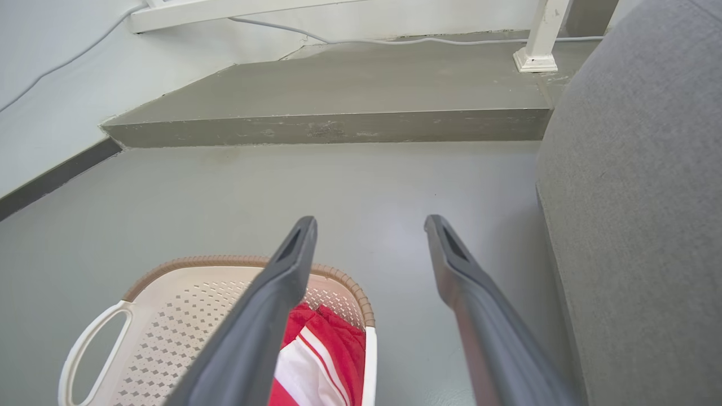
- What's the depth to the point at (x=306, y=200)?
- Estimated at 21 inches.
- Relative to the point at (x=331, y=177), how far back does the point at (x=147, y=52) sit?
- My estimate is 4 inches.
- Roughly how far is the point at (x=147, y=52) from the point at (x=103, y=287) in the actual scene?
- Looks like 21 inches.
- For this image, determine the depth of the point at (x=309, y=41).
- Looks like 31 inches.
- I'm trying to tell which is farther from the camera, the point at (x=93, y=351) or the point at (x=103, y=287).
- The farther one is the point at (x=103, y=287).
